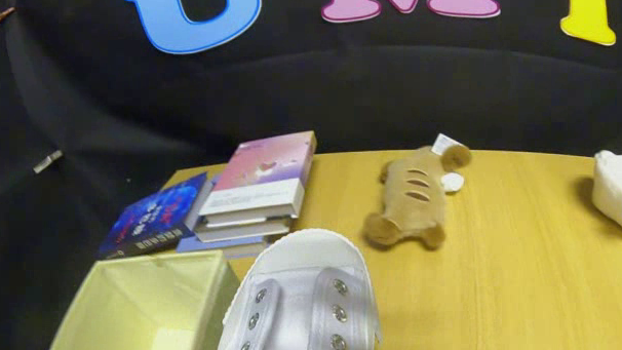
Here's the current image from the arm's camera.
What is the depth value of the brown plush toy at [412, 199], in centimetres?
The brown plush toy at [412, 199] is at a depth of 45.6 centimetres.
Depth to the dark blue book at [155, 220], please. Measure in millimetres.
Along the camera's viewing axis, the dark blue book at [155, 220] is 601 millimetres out.
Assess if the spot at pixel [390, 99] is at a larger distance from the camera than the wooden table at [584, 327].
Yes.
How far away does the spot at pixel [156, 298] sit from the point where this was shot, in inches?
The spot at pixel [156, 298] is at a depth of 14.3 inches.
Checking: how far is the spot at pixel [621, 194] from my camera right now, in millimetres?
From the lens, the spot at pixel [621, 194] is about 342 millimetres away.
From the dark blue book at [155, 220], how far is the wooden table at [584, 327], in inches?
As the crow flies, the dark blue book at [155, 220] to the wooden table at [584, 327] is 28.4 inches.
